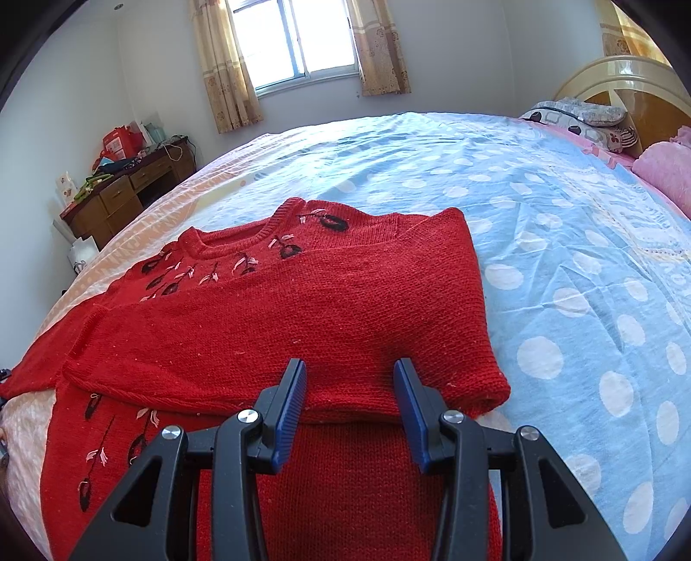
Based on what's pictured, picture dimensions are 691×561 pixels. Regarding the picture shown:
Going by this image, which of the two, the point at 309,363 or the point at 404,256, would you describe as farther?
the point at 404,256

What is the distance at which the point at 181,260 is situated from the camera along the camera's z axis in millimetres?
259

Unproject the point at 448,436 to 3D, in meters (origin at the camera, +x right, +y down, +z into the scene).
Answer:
(0.031, 0.041, 0.068)

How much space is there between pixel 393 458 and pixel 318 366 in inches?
2.19

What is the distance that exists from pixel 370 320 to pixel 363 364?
2.3cm

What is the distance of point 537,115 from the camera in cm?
84.4

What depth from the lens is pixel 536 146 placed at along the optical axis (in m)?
0.431

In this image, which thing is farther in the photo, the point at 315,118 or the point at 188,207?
the point at 315,118

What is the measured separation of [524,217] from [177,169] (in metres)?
2.405

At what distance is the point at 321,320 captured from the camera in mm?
140

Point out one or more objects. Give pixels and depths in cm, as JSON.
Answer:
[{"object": "bed", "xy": [561, 216], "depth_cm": 20.6}, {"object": "red knit sweater", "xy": [302, 311], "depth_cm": 14.9}]

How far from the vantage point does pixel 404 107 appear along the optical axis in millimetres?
1621

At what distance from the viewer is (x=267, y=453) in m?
0.064

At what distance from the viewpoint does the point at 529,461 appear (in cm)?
5.1

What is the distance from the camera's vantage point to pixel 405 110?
163.2 cm

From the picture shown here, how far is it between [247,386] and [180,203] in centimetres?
48.9

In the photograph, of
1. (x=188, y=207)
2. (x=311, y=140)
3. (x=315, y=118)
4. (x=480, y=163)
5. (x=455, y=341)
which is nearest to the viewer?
(x=455, y=341)

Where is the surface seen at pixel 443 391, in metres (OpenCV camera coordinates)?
(0.040, 0.039, 0.102)
